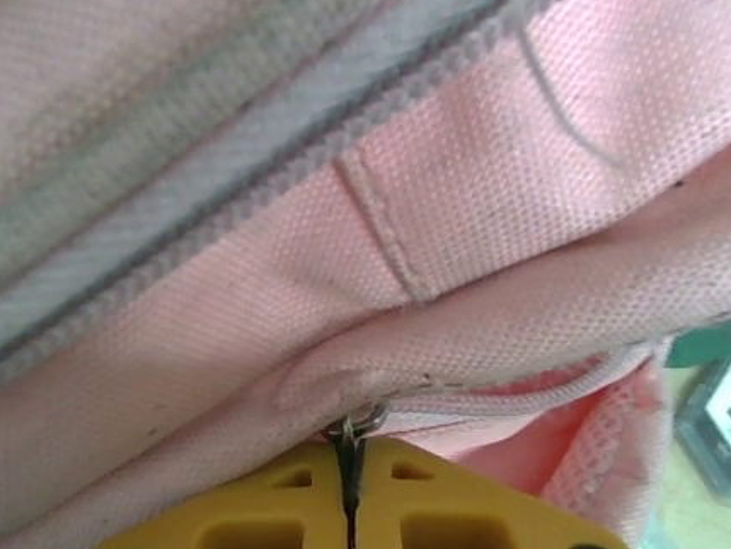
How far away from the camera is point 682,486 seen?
1.109ft

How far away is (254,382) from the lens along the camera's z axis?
78 mm

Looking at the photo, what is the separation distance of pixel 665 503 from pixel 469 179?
1.046ft

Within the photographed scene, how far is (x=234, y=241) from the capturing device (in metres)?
0.07

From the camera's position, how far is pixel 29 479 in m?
0.07

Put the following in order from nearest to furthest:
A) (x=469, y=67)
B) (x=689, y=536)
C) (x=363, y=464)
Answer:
(x=469, y=67), (x=363, y=464), (x=689, y=536)

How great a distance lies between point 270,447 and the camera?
0.08 meters

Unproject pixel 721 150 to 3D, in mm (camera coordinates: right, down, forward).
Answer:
(38, -13, 72)

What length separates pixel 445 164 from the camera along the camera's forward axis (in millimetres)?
66

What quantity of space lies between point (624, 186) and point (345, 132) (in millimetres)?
31

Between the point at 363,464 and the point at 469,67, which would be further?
the point at 363,464

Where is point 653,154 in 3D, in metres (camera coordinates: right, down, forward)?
(0.030, -0.012, 0.068)

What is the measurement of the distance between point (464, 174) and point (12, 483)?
0.198 ft

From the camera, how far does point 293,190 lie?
66 millimetres

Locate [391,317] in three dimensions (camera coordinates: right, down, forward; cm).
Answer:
(0.3, 0.5, 7.7)

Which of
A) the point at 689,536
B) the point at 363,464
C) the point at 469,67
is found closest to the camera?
the point at 469,67

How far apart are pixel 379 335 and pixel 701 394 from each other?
0.32 m

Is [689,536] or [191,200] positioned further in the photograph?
[689,536]

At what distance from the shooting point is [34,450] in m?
0.07

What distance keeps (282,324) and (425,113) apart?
0.03m

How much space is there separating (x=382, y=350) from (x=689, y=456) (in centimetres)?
32.0

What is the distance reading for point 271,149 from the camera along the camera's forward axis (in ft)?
0.20

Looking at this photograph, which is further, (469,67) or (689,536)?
(689,536)
